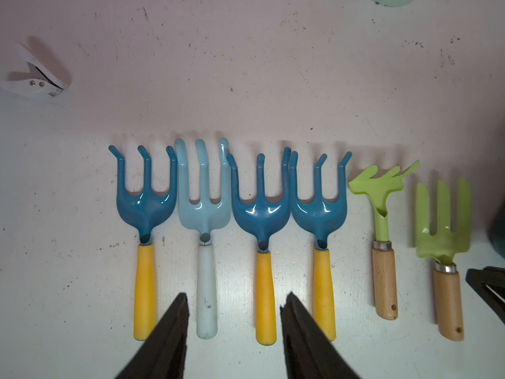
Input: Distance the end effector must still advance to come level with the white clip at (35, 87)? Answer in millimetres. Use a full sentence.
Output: Along the gripper's pointing direction, the white clip at (35, 87) lies ahead of the fingertips by 189 millimetres.
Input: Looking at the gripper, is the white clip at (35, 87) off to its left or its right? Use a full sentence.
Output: From the hand's current position, the white clip at (35, 87) is to the left.
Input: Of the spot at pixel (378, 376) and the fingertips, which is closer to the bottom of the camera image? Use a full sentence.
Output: The spot at pixel (378, 376) is closer to the bottom edge than the fingertips.
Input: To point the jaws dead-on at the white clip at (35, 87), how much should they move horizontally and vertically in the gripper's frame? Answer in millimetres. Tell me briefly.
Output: Go 217 millimetres to the left and 74 millimetres up.
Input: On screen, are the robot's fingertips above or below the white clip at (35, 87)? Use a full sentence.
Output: In the photo, the robot's fingertips are below the white clip at (35, 87).
